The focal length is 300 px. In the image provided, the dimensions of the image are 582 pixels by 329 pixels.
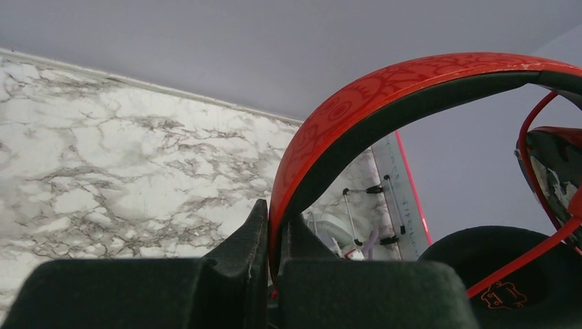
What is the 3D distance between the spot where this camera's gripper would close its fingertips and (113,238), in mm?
456

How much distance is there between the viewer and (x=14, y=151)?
458 millimetres

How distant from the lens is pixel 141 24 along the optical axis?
50.7cm

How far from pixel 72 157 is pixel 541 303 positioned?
2.023 ft

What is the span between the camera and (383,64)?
2.254 ft

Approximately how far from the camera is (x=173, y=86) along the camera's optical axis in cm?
65.9

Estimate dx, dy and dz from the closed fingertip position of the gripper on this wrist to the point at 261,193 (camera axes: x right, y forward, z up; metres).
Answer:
(-0.069, 0.541, -0.041)

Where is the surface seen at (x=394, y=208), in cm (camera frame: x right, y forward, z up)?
(26.8, 78.5, -10.8)

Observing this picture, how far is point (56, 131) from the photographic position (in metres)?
0.501

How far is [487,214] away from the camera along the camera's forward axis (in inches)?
30.28

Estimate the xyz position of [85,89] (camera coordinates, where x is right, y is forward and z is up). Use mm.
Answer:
(-394, 555, 149)

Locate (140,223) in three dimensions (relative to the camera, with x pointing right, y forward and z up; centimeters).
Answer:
(-26.9, 51.8, -9.8)

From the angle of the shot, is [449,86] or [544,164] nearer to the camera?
[449,86]

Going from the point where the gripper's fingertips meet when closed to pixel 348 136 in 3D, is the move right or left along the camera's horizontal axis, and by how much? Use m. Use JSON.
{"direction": "right", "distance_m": 0.025}

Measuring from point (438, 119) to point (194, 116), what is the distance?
0.713m

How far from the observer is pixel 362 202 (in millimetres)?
863

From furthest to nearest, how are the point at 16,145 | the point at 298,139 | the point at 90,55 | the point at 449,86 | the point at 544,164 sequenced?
the point at 90,55 → the point at 16,145 → the point at 544,164 → the point at 298,139 → the point at 449,86

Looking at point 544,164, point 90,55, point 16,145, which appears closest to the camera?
point 544,164

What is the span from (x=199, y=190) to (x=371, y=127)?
21.77 inches

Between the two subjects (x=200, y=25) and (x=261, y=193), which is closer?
(x=200, y=25)

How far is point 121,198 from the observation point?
0.516m

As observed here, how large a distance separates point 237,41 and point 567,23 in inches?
27.92

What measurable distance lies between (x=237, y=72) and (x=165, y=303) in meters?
0.668

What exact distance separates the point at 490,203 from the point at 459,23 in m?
0.457

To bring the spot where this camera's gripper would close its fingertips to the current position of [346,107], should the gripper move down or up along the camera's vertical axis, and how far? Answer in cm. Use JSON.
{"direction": "up", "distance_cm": 3.9}

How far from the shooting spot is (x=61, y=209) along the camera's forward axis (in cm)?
46.2

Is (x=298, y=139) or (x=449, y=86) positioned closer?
(x=449, y=86)
